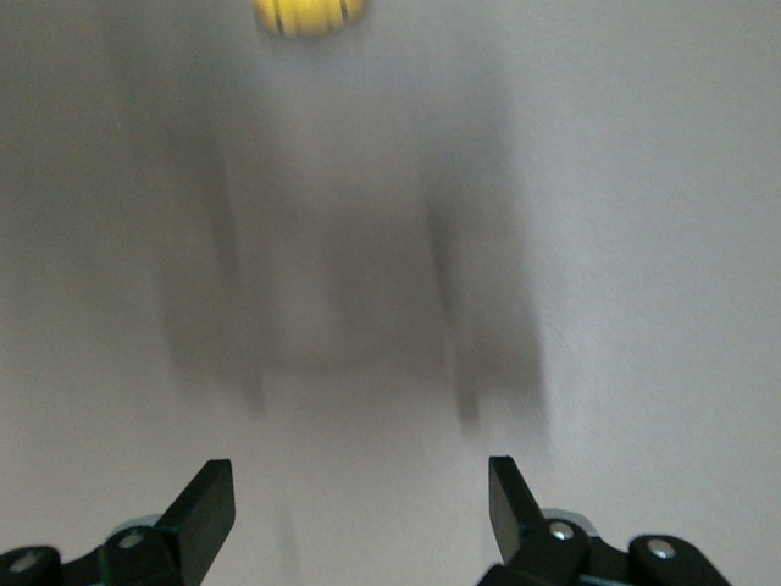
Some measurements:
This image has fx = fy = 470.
What forward distance along the gripper's pointing direction separates the fingertips from the yellow beetle car? Report lengths in mm.
=> 25 millimeters
How far is the yellow beetle car displaced vertically from the end effector's aim, in the end effector frame? Report lengths in mm.
=> Up 158 millimeters
In order to align with the yellow beetle car, should the arm translate left or right?
=> Left
